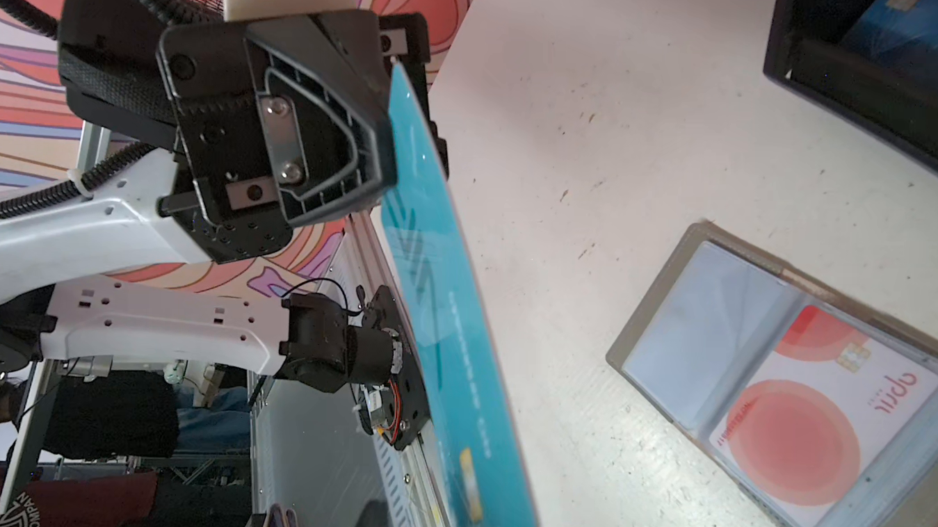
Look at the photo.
1. Would a rule saying the gripper must be to the left of the white card at (838, 418), in the camera's view, be satisfied?
yes
2. I want a half-size crop that excludes the card holder at (694, 318). Which half do I discard, left or right?
right
3. Were the photo reflected across its horizontal midline, where would the white card at (838, 418) end up, right or left?
right
4. In a per-half count of items, which half's total, left or right, does the card holder at (694, 318) add to?
right
